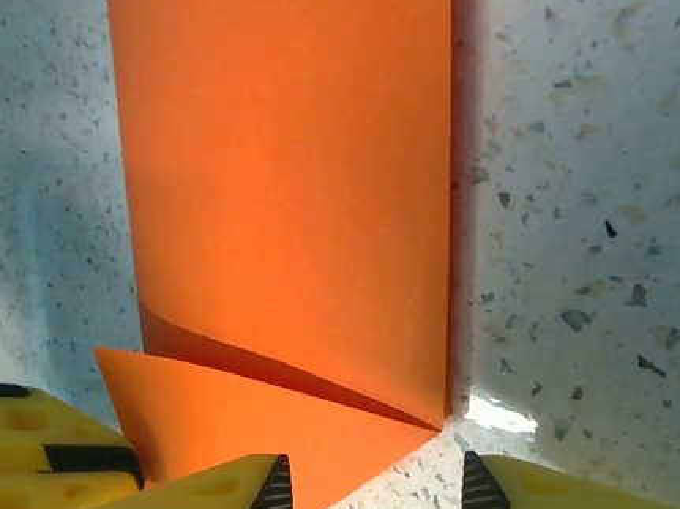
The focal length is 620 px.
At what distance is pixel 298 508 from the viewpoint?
0.452 feet

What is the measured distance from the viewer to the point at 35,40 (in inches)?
7.36

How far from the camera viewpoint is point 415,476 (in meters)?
0.117

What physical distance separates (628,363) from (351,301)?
5.1 cm

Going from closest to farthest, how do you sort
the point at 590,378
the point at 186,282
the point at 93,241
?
the point at 590,378
the point at 186,282
the point at 93,241

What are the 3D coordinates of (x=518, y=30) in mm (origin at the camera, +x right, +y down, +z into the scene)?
(26, -33, 89)

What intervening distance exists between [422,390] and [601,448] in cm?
3.2

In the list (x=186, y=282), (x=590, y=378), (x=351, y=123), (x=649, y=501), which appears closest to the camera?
(x=649, y=501)

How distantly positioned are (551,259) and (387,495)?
0.200 feet

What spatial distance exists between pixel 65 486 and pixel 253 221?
7.4cm

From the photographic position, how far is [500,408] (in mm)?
102

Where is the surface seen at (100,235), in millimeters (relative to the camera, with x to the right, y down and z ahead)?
(-69, -5, 181)

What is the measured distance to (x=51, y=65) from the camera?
18.3 centimetres

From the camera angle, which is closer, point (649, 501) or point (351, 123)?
point (649, 501)

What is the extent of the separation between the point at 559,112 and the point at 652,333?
0.034 m

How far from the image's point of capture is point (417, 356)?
111 millimetres

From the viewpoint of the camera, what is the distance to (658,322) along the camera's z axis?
0.083m

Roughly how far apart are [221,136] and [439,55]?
0.054 metres

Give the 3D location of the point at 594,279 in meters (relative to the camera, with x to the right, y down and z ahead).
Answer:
(0.037, 0.004, 0.088)

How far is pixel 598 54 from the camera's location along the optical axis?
0.083 m

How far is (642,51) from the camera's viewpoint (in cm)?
7.9

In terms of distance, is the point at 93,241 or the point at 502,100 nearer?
the point at 502,100

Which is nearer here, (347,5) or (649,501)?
(649,501)
